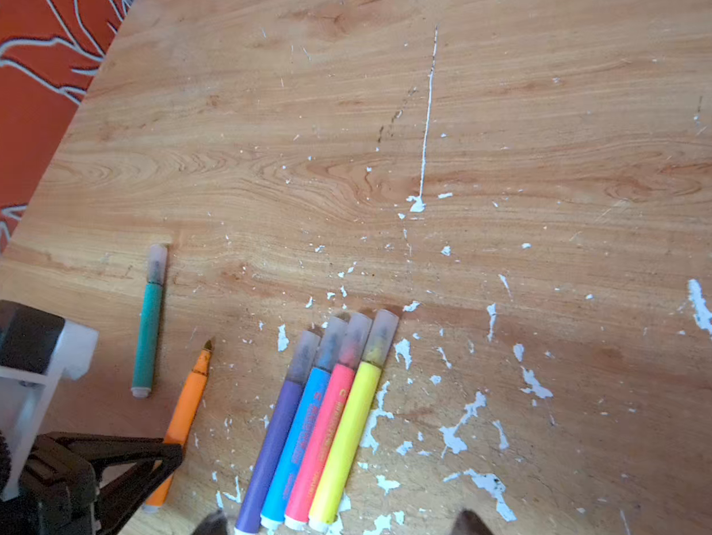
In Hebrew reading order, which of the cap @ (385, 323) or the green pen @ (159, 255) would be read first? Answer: The cap.
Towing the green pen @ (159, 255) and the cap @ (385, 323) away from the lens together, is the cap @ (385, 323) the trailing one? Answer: Yes.
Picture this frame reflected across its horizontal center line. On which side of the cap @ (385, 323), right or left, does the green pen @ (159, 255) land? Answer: Left.
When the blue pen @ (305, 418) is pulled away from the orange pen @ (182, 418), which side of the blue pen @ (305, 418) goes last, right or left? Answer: Left.
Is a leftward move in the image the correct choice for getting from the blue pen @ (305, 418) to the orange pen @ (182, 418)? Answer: Yes.
